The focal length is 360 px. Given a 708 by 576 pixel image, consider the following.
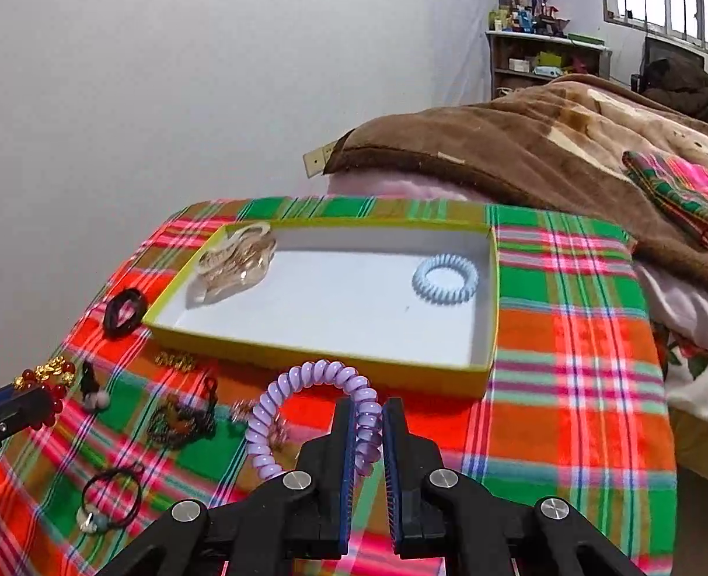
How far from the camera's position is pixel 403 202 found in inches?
15.90

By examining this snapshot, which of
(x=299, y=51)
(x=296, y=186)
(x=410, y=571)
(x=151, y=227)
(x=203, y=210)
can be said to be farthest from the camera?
(x=296, y=186)

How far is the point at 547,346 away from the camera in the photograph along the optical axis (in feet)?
0.738

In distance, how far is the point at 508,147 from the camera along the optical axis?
48.3 centimetres

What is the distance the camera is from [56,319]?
2.358ft

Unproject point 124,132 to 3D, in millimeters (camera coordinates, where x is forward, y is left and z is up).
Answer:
(716, 584, 409)

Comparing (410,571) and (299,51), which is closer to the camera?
(410,571)

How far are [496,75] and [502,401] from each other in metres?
2.352

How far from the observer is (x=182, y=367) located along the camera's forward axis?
267 millimetres

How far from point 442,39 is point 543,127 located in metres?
1.310

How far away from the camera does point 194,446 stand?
0.695 ft

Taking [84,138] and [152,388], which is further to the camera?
[84,138]

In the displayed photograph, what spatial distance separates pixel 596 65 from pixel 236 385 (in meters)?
2.331

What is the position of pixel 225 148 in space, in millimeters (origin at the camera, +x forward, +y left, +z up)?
(967, 381, 419)

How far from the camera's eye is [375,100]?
1.321m

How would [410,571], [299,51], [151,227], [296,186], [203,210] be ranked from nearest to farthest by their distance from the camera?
[410,571], [203,210], [151,227], [299,51], [296,186]

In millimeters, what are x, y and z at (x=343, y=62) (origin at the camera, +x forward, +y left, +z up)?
(1133, 44, 829)

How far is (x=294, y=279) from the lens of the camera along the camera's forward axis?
32.7cm

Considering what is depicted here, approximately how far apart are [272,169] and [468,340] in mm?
1040

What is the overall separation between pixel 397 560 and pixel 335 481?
0.119 meters

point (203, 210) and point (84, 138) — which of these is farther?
point (84, 138)

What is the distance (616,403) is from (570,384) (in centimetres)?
3.6

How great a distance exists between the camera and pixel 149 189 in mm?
837
